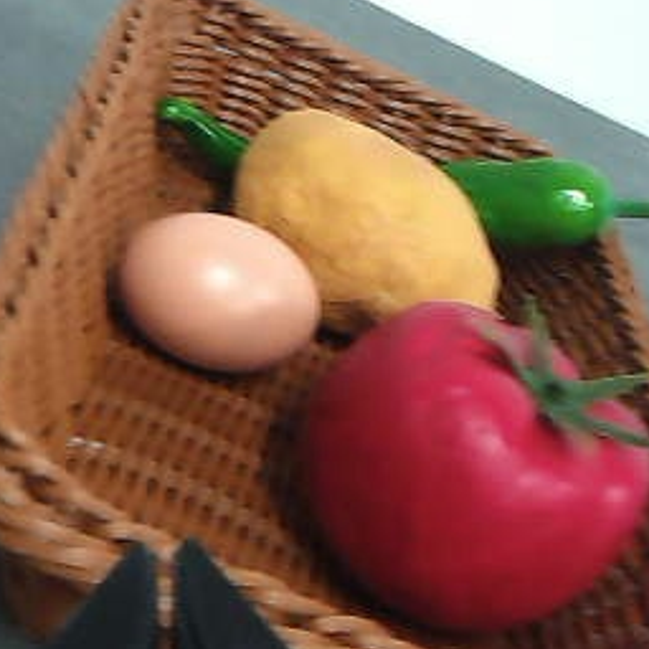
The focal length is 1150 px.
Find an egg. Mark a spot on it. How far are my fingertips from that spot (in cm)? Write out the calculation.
Where the fingertips would meet: at (175, 576), depth ≈ 12.3 cm
Egg: at (216, 292), depth ≈ 31.0 cm
Ahead = object depth - fingertip depth = 31.0 - 12.3 = 18.7 cm
Right of the fingertips ≈ 1.3 cm
Down from the fingertips ≈ -3.2 cm
Distance = √(ahead² + right² + down²) = √(18.7² + 1.3² + (-3.2)²) = 19.0 cm
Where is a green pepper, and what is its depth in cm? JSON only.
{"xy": [528, 199], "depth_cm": 39.8}
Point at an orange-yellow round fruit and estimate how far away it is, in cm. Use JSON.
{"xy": [363, 216], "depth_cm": 34.4}
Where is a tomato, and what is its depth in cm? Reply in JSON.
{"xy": [470, 470], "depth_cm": 25.2}
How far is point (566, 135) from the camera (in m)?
0.69
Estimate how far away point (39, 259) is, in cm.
25.3
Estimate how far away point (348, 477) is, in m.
0.27
